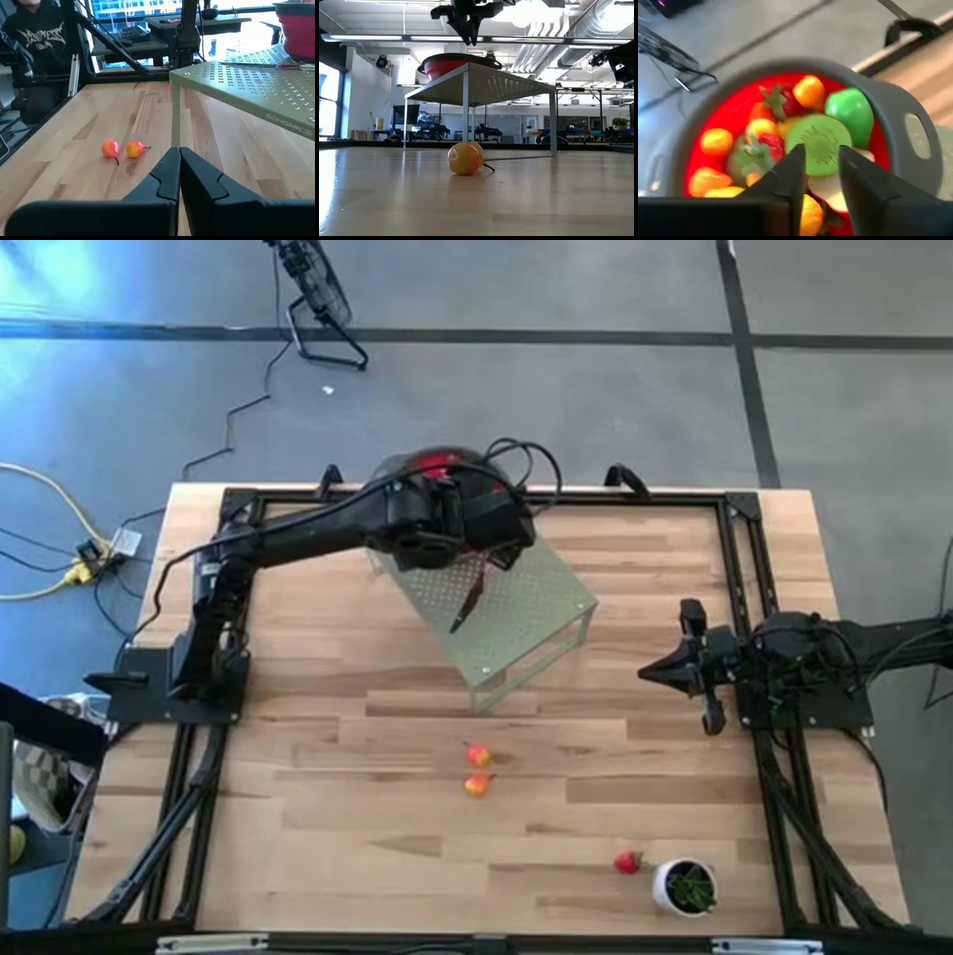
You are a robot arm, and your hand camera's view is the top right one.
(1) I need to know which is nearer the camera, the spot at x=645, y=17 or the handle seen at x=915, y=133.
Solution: handle seen at x=915, y=133
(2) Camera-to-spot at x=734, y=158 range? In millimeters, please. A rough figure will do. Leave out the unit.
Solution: 206
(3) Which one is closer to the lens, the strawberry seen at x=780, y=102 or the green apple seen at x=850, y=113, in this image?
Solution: green apple
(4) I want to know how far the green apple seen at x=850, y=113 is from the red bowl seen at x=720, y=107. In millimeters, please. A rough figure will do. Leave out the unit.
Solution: 135
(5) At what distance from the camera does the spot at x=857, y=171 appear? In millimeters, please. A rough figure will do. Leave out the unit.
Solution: 79
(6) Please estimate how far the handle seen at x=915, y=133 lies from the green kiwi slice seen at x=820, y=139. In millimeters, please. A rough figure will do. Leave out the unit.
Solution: 68
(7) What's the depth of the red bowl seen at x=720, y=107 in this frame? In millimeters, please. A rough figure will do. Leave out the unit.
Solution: 226
